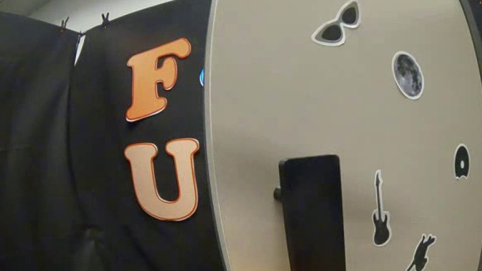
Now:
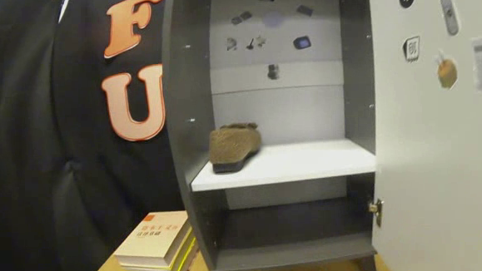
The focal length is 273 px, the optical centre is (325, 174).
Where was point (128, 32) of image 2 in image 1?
[152, 93]
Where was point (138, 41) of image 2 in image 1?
[164, 106]
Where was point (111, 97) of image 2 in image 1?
[136, 168]
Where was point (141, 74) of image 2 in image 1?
[169, 147]
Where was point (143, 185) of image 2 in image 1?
[175, 265]
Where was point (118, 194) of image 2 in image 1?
[146, 268]
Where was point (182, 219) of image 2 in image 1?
out of view
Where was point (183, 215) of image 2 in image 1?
out of view
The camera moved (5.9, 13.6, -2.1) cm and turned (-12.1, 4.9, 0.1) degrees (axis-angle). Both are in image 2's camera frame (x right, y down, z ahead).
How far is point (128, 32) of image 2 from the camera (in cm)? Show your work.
Match in image 1: (152, 93)
Lens distortion: too large to triangulate
Estimated depth ≈ 61.3 cm
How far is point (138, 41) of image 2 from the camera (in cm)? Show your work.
Match in image 1: (164, 106)
Lens distortion: too large to triangulate
Estimated depth ≈ 63.4 cm
